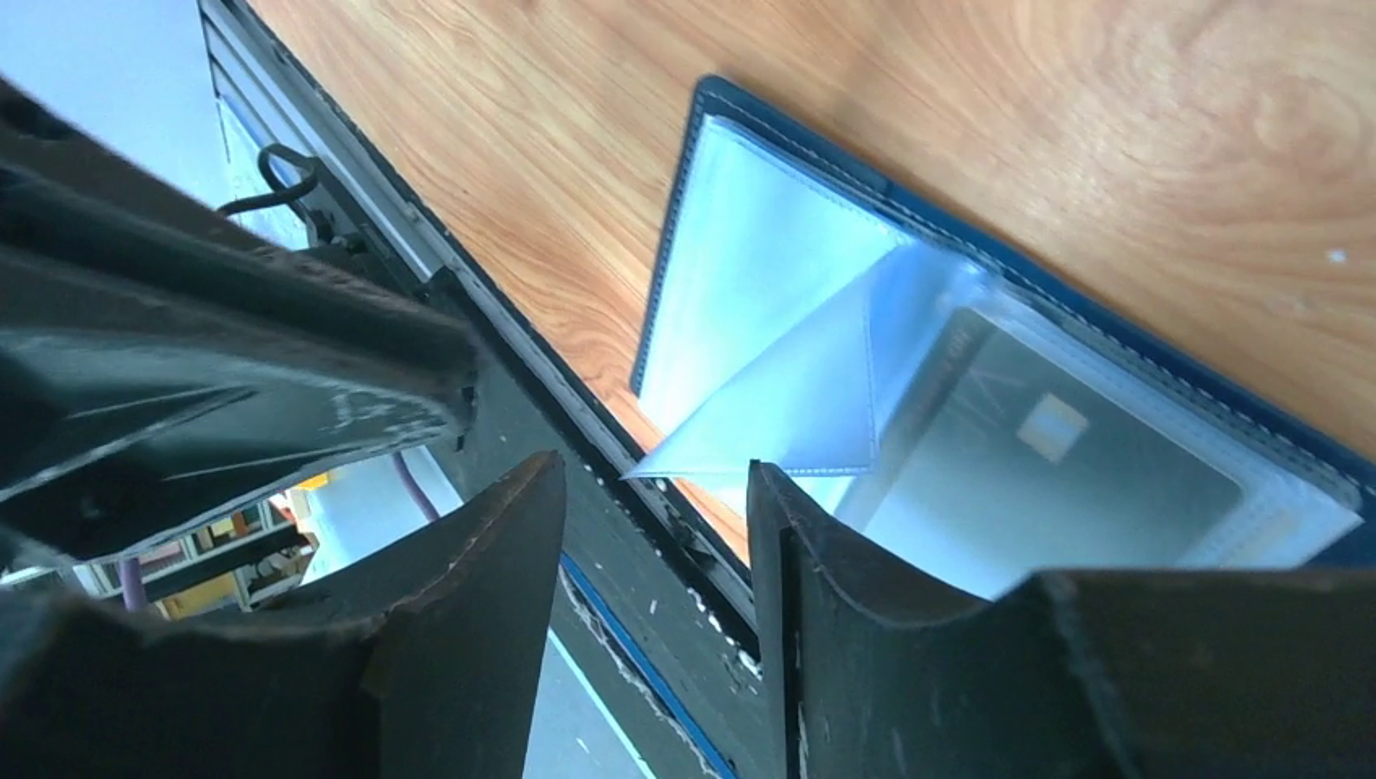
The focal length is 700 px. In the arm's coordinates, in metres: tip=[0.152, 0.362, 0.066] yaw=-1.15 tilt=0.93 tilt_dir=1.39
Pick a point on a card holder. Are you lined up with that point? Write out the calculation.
Card holder: at (815, 263)
Spot straight below the gripper: (688, 454)
Gap right in the picture ≈ 0.009 m
Gap up in the picture ≈ 0.039 m
Picture right, in the arm's axes = (cos(yaw), sin(yaw)) = (cos(-1.15), sin(-1.15)) = (0.408, -0.913)
Picture up, in the arm's axes = (-sin(yaw), cos(yaw)) = (0.913, 0.408)
Move = gap right · picture right + gap up · picture up = 0.009 · (0.408, -0.913) + 0.039 · (0.913, 0.408) = (0.039, 0.008) m
Target = tip + move = (0.152, 0.362) + (0.039, 0.008) = (0.191, 0.370) m
Length of the move = √(0.039² + 0.008²) = 0.040 m
Lined up (within 0.02 m)? 0.040 ≥ 0.02, so no
